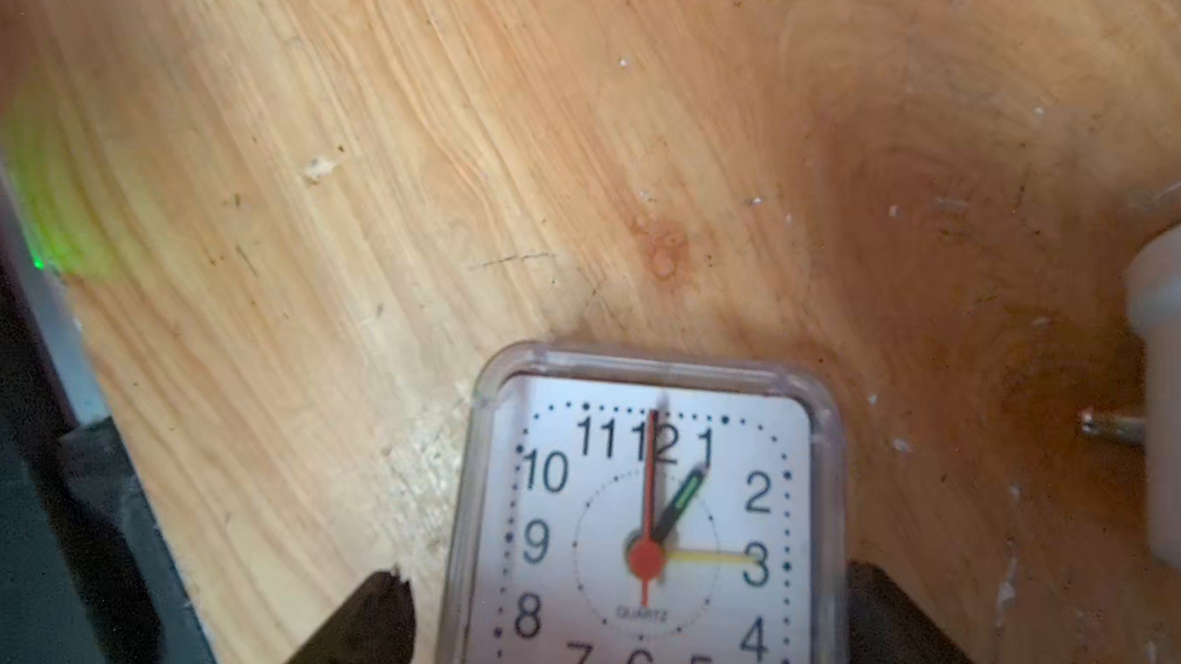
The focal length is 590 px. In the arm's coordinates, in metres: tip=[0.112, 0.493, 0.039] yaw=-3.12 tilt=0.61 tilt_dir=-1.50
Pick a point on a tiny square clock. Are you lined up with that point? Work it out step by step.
Tiny square clock: pixel (642, 555)
Spot straight below the gripper: (628, 599)
Offset right in the image ~ 0.002 m
Offset up in the image ~ 0.006 m
Image right, in the arm's axes = (cos(yaw), sin(yaw)) = (cos(-3.12), sin(-3.12)) = (-1.000, -0.022)
Image up, in the arm's axes = (-sin(yaw), cos(yaw)) = (0.022, -1.000)
Move = offset right * image right + offset up * image up = 0.002 * (-1.000, -0.022) + 0.006 * (0.022, -1.000) = (-0.002, -0.006) m
Goal = tip + move = (0.112, 0.493) + (-0.002, -0.006) = (0.110, 0.487) m
Length of the move = sqrt((-0.002)**2 + (-0.006)**2) = 0.006 m
Lined up (within 0.02 m)? 0.006 < 0.02, so yes
